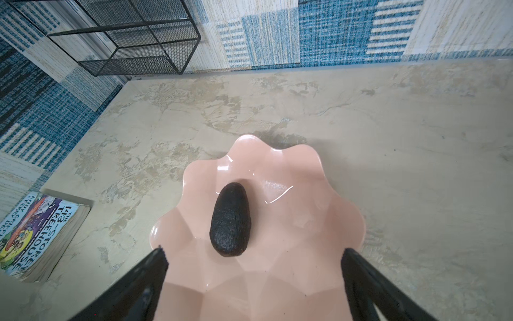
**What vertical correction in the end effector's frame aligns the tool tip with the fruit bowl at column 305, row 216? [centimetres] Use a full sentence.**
The up/down offset of the fruit bowl at column 305, row 216 from the tool axis, in the gripper's own frame, is 8.6 centimetres down.

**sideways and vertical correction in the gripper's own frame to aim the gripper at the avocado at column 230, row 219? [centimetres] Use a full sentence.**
In the gripper's frame, pointing the fingers straight at the avocado at column 230, row 219 calls for a shift of 2.7 centimetres left and 8.2 centimetres down.

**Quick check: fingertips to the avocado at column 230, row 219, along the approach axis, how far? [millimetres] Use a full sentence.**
Only counting the approach direction, the avocado at column 230, row 219 is forward of the fingertip plane by 112 millimetres.

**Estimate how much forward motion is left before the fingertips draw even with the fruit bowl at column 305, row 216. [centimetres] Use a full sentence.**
Along the gripper's pointing direction, the fruit bowl at column 305, row 216 lies ahead of the fingertips by 12.0 centimetres.

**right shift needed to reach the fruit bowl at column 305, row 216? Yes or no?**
yes

